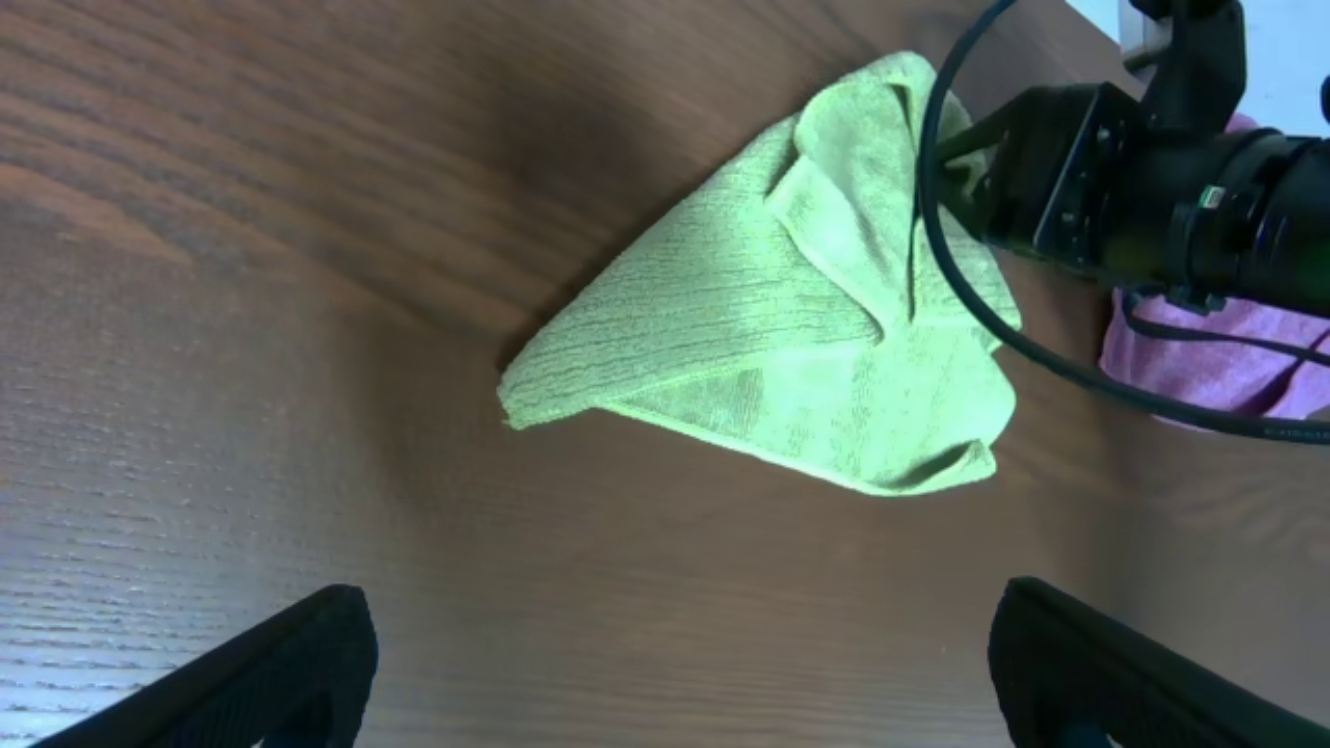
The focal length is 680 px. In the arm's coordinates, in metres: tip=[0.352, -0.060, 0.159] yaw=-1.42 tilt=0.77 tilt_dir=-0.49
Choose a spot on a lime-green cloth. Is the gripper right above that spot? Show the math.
Lime-green cloth: pixel (774, 333)
Where the gripper would land: (428, 523)
Error right in the image ≈ 0.144 m
Error up in the image ≈ 0.082 m
Image right, in the arm's axes = (cos(yaw), sin(yaw)) = (cos(-1.42), sin(-1.42)) = (0.150, -0.989)
Image up, in the arm's axes = (-sin(yaw), cos(yaw)) = (0.989, 0.150)
Move = error right × image right + error up × image up = 0.144 × (0.150, -0.989) + 0.082 × (0.989, 0.150) = (0.103, -0.130) m
New position = tip + move = (0.352, -0.060) + (0.103, -0.130) = (0.455, -0.190) m
Length of the move = √(0.103² + (-0.130)²) = 0.166 m
Lined up (within 0.02 m)? 0.166 ≥ 0.02, so no
